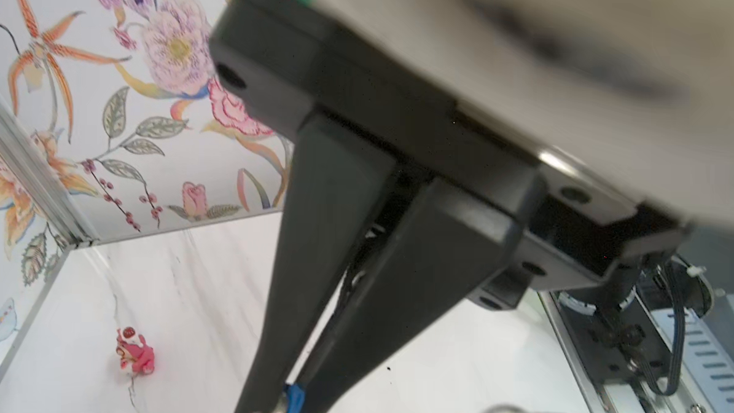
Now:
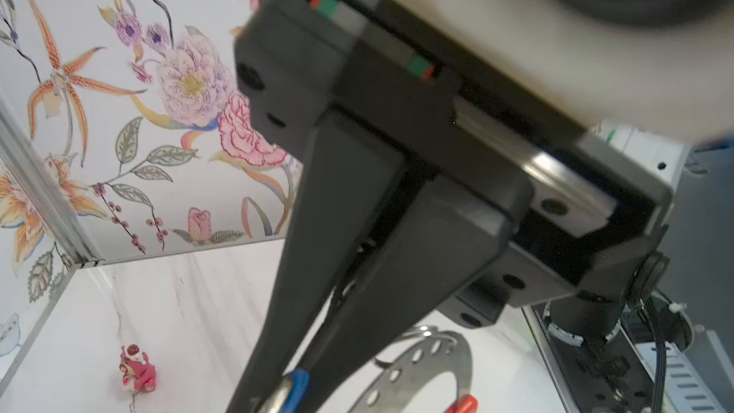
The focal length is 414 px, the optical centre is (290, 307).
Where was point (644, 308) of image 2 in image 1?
[662, 273]
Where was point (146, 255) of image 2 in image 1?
[141, 233]
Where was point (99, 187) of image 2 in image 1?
[88, 163]
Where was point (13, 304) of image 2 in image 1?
[8, 288]
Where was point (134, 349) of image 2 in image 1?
[130, 331]
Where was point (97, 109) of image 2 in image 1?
[81, 80]
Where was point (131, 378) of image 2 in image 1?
[128, 361]
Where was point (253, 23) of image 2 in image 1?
moved
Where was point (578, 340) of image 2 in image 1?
[590, 308]
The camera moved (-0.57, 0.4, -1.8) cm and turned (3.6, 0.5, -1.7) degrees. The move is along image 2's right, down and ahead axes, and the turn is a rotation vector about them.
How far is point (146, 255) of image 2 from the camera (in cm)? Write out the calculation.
Match in image 1: (141, 233)
Lens distortion: small
Without the rotation = (141, 233) rotated by (-3.6, -0.5, 1.7) degrees = (140, 255)
Disparity in x = 140 - 146 = -6 px, too small to triangulate
Depth: about 84.5 cm
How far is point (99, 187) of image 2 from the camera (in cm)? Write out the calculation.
Match in image 1: (88, 163)
Lens distortion: small, but non-square pixels can throw off triangulation
Depth: about 74.5 cm
